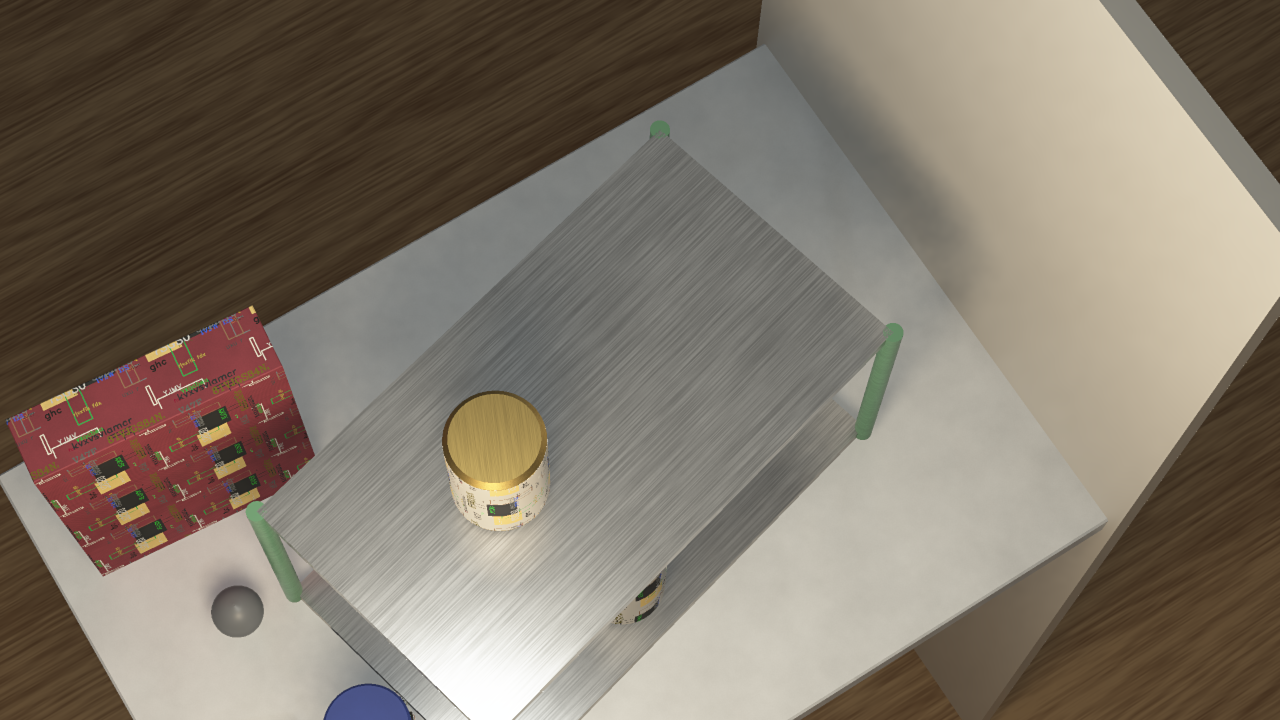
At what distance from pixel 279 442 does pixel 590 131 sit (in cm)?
124.6

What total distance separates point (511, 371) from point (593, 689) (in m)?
0.304

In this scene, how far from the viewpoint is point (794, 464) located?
2.061 meters

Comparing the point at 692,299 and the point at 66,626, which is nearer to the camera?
the point at 692,299

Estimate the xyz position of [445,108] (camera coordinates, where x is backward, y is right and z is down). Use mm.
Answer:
(-3135, -250, -323)

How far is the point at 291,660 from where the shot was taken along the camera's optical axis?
2010mm

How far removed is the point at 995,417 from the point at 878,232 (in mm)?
196

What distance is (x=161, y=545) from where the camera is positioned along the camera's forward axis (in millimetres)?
2033

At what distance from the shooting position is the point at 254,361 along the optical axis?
71.61 inches

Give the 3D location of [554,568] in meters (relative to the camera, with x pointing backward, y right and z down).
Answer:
(-1.794, -0.063, 0.153)

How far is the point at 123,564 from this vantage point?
2029 mm

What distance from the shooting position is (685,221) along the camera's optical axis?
6.202 ft

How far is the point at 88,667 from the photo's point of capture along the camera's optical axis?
2878 mm

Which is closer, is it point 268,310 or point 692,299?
point 692,299

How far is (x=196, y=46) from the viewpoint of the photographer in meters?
3.161

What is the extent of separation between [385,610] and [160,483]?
0.244m

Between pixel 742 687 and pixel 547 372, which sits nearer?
pixel 547 372
